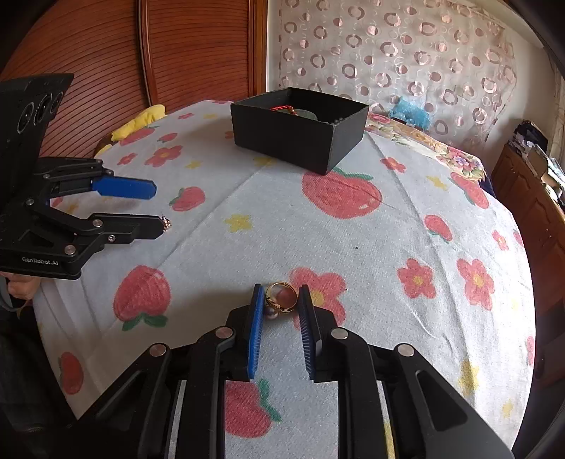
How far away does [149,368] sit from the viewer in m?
0.053

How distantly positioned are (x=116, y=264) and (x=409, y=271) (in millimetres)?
231

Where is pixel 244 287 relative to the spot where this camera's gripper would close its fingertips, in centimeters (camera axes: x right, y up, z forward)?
(-2.5, 0.5, 0.5)

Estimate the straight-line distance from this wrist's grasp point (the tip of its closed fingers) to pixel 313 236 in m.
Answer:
0.055

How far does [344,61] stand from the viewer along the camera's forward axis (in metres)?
1.439

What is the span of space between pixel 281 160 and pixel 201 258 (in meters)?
0.143

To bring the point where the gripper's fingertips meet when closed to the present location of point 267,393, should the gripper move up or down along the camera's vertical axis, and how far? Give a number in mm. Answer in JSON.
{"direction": "down", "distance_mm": 46}

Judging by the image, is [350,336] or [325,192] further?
[325,192]

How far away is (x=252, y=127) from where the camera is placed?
219 millimetres

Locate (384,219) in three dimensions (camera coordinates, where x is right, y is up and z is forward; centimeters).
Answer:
(9.1, 1.6, 17.6)

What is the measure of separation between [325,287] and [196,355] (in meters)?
0.093

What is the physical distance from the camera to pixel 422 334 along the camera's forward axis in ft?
0.363

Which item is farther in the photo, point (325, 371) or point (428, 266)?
point (428, 266)

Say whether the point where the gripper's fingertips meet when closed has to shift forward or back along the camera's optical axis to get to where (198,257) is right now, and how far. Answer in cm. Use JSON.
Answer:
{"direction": "forward", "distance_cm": 1.9}

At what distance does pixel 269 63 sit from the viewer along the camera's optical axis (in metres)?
1.770

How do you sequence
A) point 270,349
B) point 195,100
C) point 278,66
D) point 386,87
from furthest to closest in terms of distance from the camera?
point 278,66 > point 386,87 > point 195,100 > point 270,349

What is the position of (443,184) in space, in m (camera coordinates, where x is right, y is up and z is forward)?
(0.215, 0.072, 0.225)

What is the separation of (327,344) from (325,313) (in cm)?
2.2

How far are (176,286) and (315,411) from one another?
11.6 centimetres

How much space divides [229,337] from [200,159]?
221 mm

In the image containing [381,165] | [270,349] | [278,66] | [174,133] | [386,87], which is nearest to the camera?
[270,349]

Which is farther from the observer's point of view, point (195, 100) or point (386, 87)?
point (386, 87)

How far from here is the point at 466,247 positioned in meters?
0.158

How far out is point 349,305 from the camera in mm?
127

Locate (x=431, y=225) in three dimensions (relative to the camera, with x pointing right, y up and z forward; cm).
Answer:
(14.5, 1.2, 17.4)

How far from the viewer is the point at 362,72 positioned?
1.440 m

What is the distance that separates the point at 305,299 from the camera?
10.5cm
